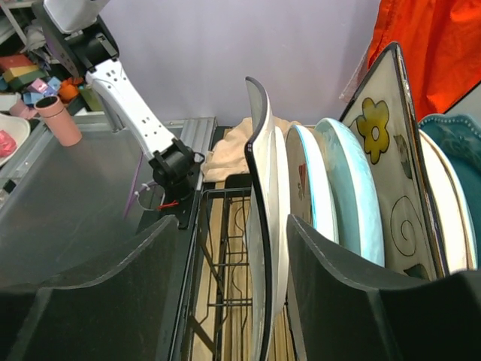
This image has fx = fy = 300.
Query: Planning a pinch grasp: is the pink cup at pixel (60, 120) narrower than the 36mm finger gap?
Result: no
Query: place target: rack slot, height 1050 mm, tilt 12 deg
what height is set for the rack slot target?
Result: 1050 mm
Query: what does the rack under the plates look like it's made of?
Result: black metal wire
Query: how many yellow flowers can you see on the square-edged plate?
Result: There's one yellow flower on it.
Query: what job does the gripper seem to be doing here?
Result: It seems to be placing a plate in the dish rack or taking one out.
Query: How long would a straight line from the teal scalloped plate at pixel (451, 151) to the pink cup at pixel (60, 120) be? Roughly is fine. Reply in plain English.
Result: Just about 901mm.
